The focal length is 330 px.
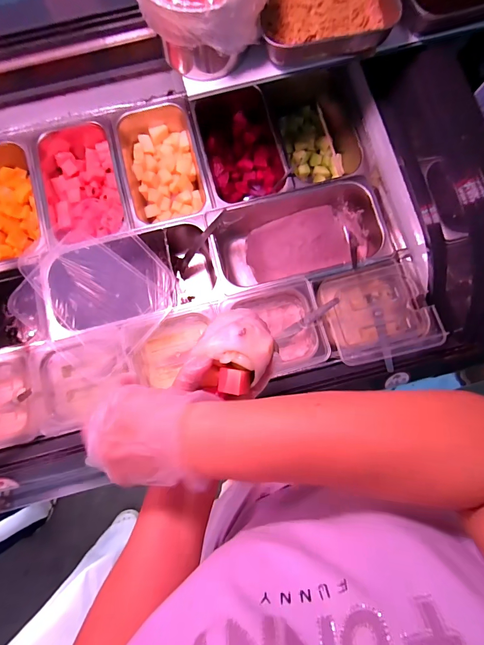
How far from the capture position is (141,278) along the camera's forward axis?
1.982 feet

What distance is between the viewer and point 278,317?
2.102ft

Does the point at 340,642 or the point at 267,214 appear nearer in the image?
the point at 340,642

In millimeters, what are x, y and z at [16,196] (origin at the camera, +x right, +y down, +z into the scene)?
(-476, -267, 693)

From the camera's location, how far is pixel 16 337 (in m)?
0.695

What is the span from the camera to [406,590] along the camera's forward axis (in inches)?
7.67

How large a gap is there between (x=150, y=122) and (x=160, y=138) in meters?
0.036

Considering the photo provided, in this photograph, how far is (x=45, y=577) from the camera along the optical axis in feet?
4.471

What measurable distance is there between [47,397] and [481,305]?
29.09 inches

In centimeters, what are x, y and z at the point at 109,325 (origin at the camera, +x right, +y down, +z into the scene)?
(-23.8, 0.5, 58.9)

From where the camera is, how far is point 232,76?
493 millimetres

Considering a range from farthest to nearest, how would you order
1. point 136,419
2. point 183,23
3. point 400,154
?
1. point 400,154
2. point 183,23
3. point 136,419

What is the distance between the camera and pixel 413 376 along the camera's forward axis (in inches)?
22.69

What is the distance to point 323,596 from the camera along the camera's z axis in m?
0.211

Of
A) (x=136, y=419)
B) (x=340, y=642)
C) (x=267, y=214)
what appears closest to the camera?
(x=340, y=642)

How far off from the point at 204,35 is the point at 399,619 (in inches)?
23.25

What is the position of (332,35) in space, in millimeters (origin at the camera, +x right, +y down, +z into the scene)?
(132, -417, 476)

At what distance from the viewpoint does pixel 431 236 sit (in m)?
0.557

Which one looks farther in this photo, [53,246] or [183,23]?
[53,246]

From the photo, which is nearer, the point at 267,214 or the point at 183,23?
the point at 183,23

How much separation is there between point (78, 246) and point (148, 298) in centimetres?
17.5

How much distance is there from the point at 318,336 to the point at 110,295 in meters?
0.387

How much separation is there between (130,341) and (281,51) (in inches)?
20.04
